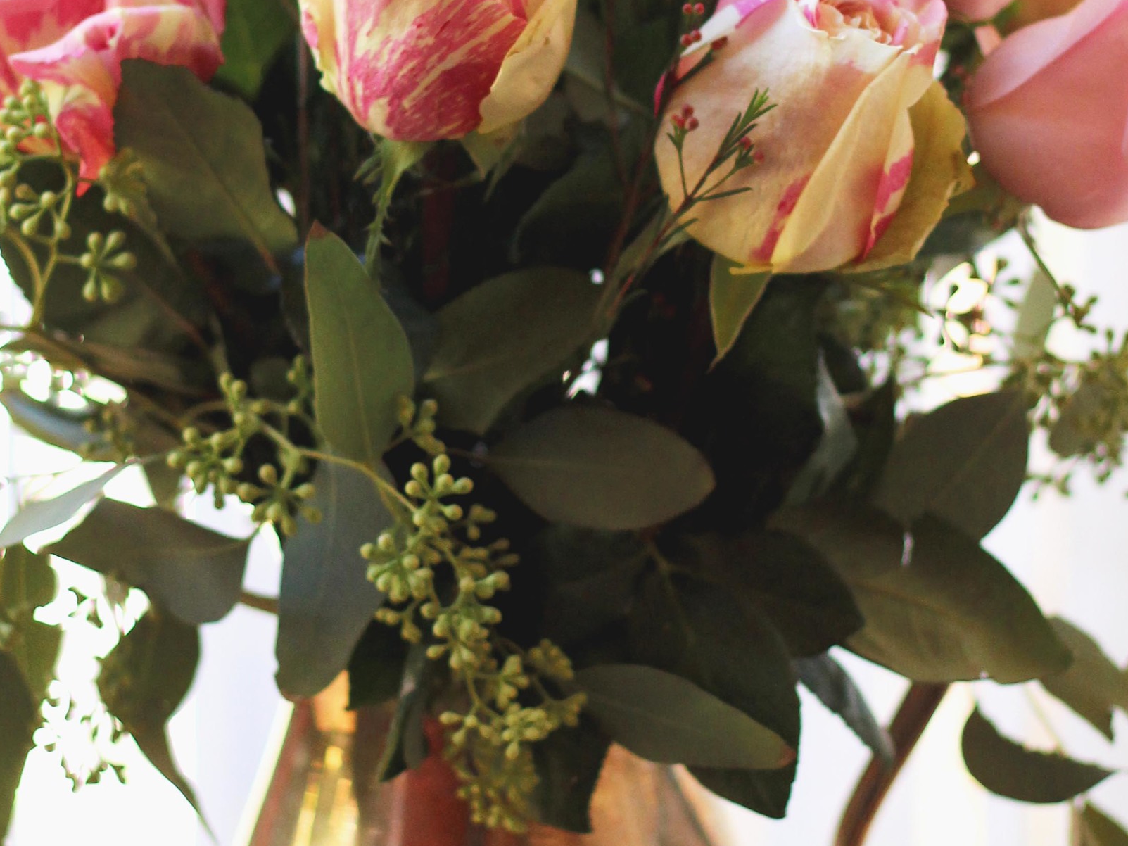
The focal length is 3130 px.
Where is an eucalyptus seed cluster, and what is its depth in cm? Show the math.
Location: (463, 634)
Endpoints: (402, 405), (528, 824)
Apparent size = sqrt((528 - 402)**2 + (824 - 405)**2) = 438 px
Physical size ~ 7.8 cm
Depth = focal length * physical size / apparent size = 3130 * 7.8 / 438 = 55.7 cm
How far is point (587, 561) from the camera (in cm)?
59.8
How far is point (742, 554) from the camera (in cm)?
59.4
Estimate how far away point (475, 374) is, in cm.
57.4
